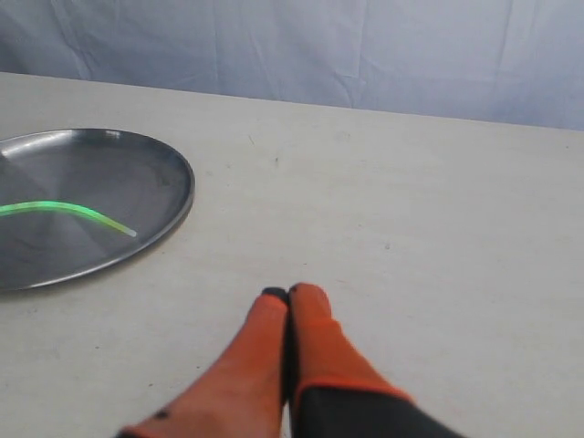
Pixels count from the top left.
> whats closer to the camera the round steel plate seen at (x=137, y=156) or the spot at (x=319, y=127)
The round steel plate seen at (x=137, y=156) sits closer.
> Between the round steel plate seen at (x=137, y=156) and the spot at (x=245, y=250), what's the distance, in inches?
7.7 inches
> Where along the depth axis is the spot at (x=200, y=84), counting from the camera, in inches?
About 32.1 inches from the camera.
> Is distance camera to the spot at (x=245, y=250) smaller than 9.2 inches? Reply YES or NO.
NO
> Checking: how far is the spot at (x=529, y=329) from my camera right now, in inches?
It's roughly 13.4 inches from the lens.
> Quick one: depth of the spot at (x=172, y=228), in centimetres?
40.2 centimetres.
